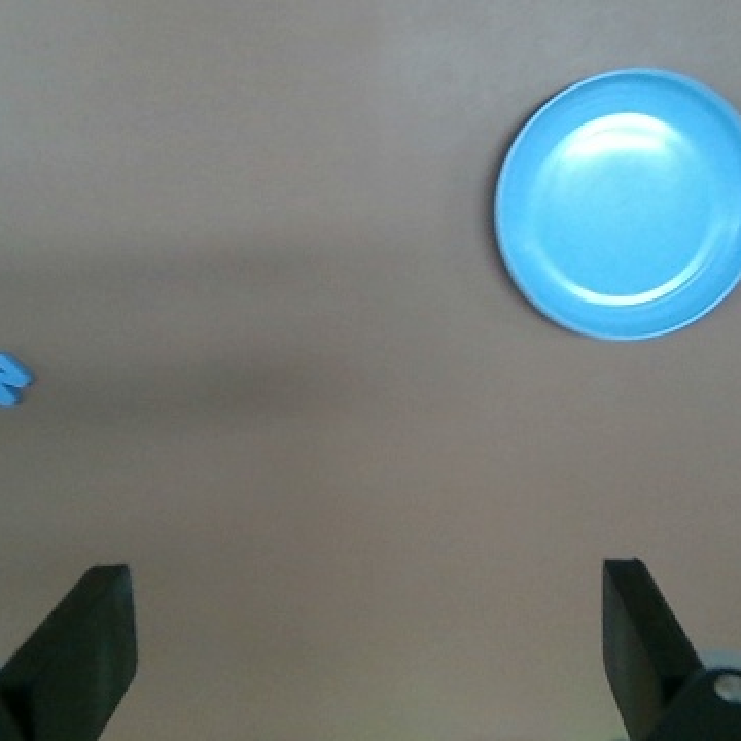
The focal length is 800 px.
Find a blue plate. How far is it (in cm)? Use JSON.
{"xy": [634, 204], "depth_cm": 59.7}
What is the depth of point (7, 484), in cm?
62.9
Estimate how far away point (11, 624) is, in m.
0.651
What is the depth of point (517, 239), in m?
0.596
